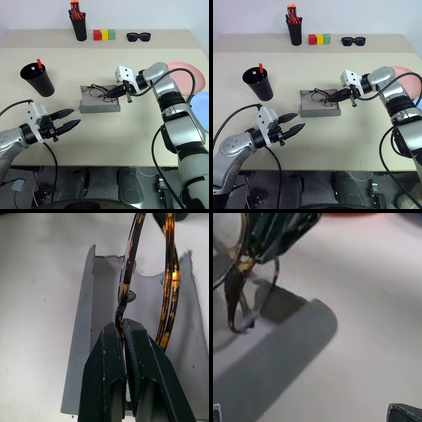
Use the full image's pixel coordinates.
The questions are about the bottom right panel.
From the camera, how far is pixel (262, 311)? 273 millimeters
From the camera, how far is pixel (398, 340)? 289 millimeters
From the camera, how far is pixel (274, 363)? 214 millimeters
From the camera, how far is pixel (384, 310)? 319 millimeters
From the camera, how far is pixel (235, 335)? 257 millimeters
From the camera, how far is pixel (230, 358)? 243 millimeters
